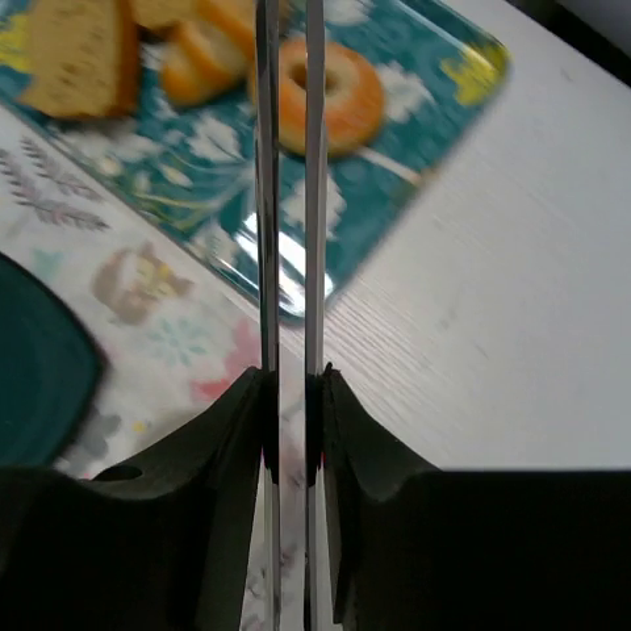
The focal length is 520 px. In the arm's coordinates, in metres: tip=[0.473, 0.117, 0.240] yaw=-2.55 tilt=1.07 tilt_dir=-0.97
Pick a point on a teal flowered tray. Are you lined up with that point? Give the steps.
Teal flowered tray: pixel (179, 164)
Spot straight below the gripper: (312, 404)
Error right in the image ≈ -0.101 m
Error up in the image ≈ 0.178 m
Image right, in the arm's axes = (cos(yaw), sin(yaw)) = (cos(-2.55), sin(-2.55)) = (-0.830, -0.558)
Image up, in the arm's axes = (-sin(yaw), cos(yaw)) = (0.558, -0.830)
Move = error right × image right + error up × image up = -0.101 × (-0.830, -0.558) + 0.178 × (0.558, -0.830) = (0.183, -0.091) m
New position = tip + move = (0.473, 0.117) + (0.183, -0.091) = (0.656, 0.026) m
Length of the move = √(0.183² + (-0.091)²) = 0.204 m
Lined up (within 0.02 m)? 0.204 ≥ 0.02, so no
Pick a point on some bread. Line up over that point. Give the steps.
Bread: pixel (83, 49)
Spot straight below the gripper: (312, 404)
Error right in the image ≈ -0.164 m
Error up in the image ≈ 0.247 m
Image right, in the arm's axes = (cos(yaw), sin(yaw)) = (cos(-2.55), sin(-2.55)) = (-0.830, -0.558)
Image up, in the arm's axes = (-sin(yaw), cos(yaw)) = (0.558, -0.830)
Move = error right × image right + error up × image up = -0.164 × (-0.830, -0.558) + 0.247 × (0.558, -0.830) = (0.274, -0.113) m
New position = tip + move = (0.473, 0.117) + (0.274, -0.113) = (0.747, 0.004) m
Length of the move = √(0.274² + (-0.113)²) = 0.296 m
Lined up before moving (within 0.02 m)? 0.296 ≥ 0.02, so no
